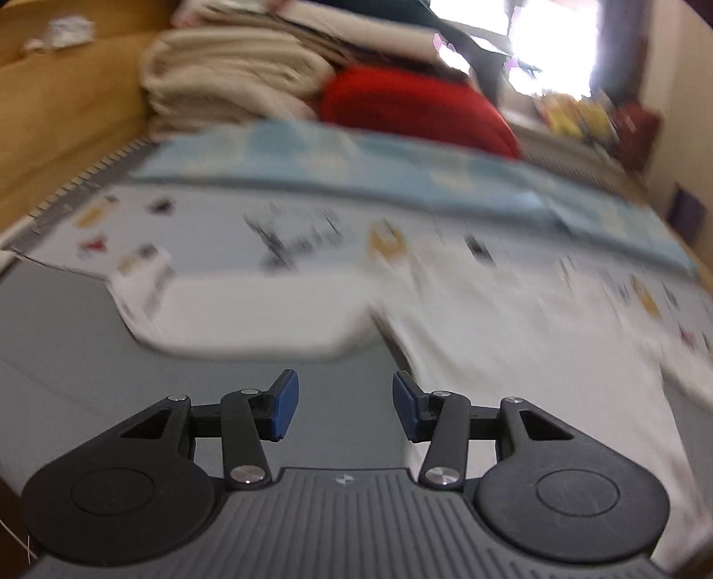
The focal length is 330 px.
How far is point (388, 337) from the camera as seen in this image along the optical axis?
37.1 centimetres

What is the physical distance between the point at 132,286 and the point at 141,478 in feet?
1.383

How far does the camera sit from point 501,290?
462 millimetres

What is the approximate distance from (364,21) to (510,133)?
1.662ft

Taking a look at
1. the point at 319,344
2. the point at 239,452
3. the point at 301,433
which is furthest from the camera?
the point at 319,344

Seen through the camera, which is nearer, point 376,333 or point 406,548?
point 406,548

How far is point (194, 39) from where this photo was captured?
25.35 inches

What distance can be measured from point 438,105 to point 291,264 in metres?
0.575

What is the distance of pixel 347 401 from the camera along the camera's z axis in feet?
0.993

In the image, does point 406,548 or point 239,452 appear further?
point 239,452

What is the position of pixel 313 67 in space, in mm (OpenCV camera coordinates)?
(-91, -607, 717)

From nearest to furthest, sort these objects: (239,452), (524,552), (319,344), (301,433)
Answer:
(524,552) < (239,452) < (301,433) < (319,344)

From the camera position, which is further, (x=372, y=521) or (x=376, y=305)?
(x=376, y=305)

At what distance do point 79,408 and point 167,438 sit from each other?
0.299 meters

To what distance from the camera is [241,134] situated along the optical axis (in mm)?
731

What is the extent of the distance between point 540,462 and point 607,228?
0.985 metres

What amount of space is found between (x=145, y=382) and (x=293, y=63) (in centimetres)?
82.6

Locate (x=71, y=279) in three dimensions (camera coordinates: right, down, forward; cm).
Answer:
(-42.3, -2.9, 37.7)

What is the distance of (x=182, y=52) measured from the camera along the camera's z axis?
677 mm

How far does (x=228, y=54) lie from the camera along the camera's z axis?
0.687 m

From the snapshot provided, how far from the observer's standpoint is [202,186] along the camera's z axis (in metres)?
0.637

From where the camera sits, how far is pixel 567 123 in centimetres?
105.8

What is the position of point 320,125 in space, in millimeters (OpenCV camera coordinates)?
(-70, -432, 753)
